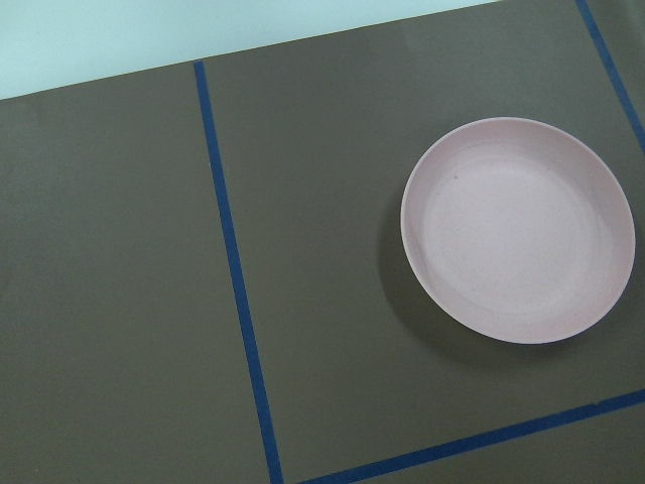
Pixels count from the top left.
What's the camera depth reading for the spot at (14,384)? 0.387 m
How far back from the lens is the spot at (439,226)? 0.420 m
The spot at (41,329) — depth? 0.398 m
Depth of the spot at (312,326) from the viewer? 0.401 m
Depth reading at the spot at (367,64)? 0.465 m
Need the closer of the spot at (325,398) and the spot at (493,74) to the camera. the spot at (325,398)
